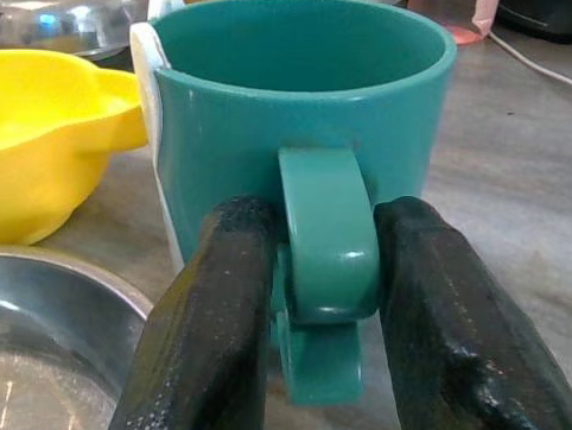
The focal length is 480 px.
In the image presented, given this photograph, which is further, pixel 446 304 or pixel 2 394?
pixel 2 394

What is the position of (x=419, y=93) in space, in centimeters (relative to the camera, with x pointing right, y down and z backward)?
(2.8, -2.6, -10.1)

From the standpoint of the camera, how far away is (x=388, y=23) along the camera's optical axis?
148 millimetres

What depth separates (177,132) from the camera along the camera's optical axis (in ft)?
0.350

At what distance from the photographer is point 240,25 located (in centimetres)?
15.6

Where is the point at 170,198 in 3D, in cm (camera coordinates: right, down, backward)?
(-3.1, -0.4, -12.8)

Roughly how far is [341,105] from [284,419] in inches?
3.41

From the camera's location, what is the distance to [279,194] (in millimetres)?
103

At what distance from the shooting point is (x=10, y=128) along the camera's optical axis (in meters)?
0.223

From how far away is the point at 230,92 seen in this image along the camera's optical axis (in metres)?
0.092

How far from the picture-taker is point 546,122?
28.7 cm

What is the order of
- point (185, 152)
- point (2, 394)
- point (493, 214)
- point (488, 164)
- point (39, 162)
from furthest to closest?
point (488, 164)
point (493, 214)
point (39, 162)
point (2, 394)
point (185, 152)

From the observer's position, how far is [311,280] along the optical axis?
0.257 ft

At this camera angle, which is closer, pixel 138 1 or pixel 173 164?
pixel 173 164

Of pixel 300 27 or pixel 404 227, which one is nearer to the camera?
pixel 404 227

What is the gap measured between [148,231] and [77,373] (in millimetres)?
73

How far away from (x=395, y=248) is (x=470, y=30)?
0.384 metres

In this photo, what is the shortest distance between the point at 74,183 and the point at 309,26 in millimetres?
100

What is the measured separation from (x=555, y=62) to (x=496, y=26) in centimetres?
8.6

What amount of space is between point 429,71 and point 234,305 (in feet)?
0.226

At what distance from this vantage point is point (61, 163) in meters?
0.162

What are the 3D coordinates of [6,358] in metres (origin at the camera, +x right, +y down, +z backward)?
(-0.080, 0.041, -0.136)

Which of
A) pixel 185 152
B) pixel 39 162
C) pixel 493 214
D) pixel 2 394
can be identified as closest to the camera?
pixel 185 152
